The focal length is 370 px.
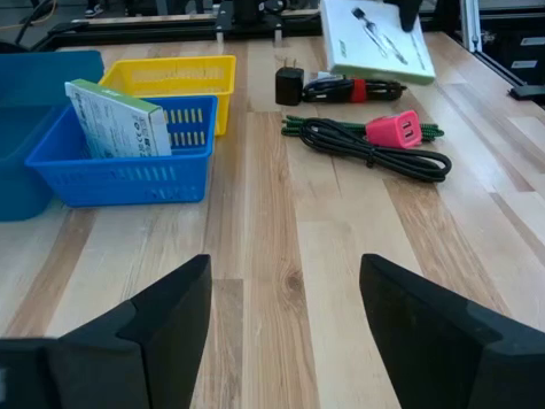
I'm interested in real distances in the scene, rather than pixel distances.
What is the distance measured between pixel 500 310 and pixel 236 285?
18.3 centimetres

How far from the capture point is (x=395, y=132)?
36.6cm

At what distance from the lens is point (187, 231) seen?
314mm

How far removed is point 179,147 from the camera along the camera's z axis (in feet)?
1.338

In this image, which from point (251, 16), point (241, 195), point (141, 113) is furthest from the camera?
point (251, 16)

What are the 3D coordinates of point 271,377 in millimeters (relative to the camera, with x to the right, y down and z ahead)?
(-1, 103, 221)

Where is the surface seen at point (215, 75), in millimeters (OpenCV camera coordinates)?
(-74, -165, 473)

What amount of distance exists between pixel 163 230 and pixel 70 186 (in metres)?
0.088

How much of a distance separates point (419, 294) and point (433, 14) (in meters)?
0.807

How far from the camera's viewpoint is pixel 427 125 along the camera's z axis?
0.415 metres

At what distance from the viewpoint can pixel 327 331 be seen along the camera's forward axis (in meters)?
0.245

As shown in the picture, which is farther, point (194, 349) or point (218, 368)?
point (218, 368)

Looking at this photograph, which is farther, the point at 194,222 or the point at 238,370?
the point at 194,222

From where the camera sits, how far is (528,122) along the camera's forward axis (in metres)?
0.451

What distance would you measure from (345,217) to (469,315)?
25.8cm

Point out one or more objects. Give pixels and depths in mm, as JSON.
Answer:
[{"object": "small black adapter", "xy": [290, 85], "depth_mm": 471}]

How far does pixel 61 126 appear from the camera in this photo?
33.5cm

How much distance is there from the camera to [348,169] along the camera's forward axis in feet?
1.250
